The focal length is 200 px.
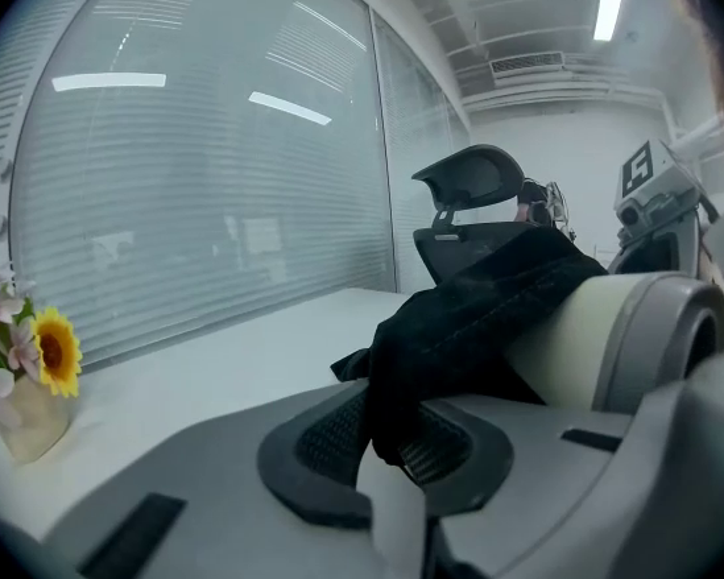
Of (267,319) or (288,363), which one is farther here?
(267,319)

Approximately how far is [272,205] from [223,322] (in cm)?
29.3

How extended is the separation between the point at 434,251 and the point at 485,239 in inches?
9.14

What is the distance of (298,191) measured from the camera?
19.25 inches

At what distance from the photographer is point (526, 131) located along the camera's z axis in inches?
63.85

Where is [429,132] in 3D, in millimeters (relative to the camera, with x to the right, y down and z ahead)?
(444, -1053, 1066)

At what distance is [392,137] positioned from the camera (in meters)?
0.757

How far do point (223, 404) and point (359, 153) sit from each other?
2.549 feet

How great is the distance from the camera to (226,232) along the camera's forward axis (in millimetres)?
370

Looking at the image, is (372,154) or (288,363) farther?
(372,154)

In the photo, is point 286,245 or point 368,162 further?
point 368,162

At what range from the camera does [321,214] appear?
0.554 meters

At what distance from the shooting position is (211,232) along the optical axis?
347mm

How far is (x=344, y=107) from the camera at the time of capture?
0.545m

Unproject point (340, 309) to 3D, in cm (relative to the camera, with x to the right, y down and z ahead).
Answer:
(-4.9, 4.6, 45.6)

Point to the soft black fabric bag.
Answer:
(476, 307)

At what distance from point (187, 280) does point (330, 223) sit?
0.403 m

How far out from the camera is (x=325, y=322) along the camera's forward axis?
0.385 m
